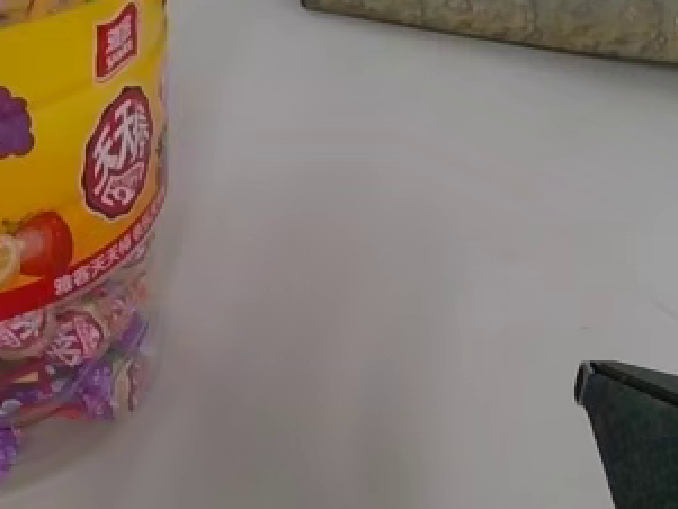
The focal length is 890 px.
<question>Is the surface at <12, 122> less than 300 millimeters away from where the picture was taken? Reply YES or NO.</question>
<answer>YES.</answer>
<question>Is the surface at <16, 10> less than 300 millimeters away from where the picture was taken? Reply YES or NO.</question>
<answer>YES.</answer>
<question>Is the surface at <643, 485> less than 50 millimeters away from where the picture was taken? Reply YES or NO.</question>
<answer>NO.</answer>
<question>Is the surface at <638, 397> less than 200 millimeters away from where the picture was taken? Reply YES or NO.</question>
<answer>YES.</answer>
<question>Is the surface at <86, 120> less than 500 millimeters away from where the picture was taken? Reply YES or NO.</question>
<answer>YES.</answer>
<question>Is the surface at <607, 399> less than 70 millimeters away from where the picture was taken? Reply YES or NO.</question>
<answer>NO.</answer>
